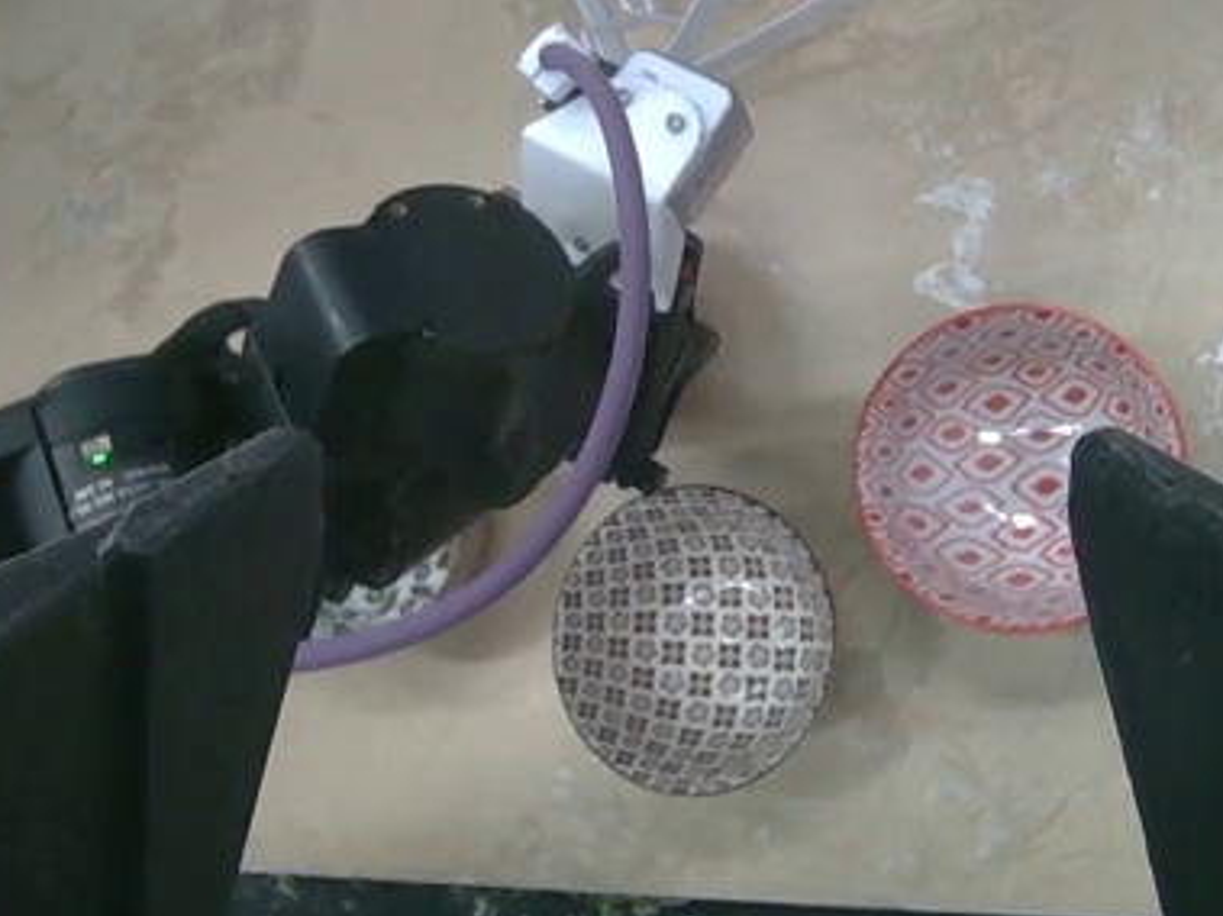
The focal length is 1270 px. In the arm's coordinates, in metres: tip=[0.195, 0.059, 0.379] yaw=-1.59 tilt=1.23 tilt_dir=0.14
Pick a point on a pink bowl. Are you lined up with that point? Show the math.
Pink bowl: pixel (979, 417)
Going straight down, the gripper lands at: (1091, 635)
Error right in the picture ≈ -0.034 m
Error up in the picture ≈ 0.083 m
Picture right, in the arm's axes = (cos(yaw), sin(yaw)) = (cos(-1.59), sin(-1.59)) = (-0.019, -1.000)
Picture up, in the arm's axes = (-sin(yaw), cos(yaw)) = (1.000, -0.019)
Move = error right × picture right + error up × picture up = -0.034 × (-0.019, -1.000) + 0.083 × (1.000, -0.019) = (0.084, 0.032) m
Target = tip + move = (0.195, 0.059) + (0.084, 0.032) = (0.279, 0.091) m
Length of the move = √(0.084² + 0.032²) = 0.090 m
Lined up (within 0.02 m)? 0.090 ≥ 0.02, so no
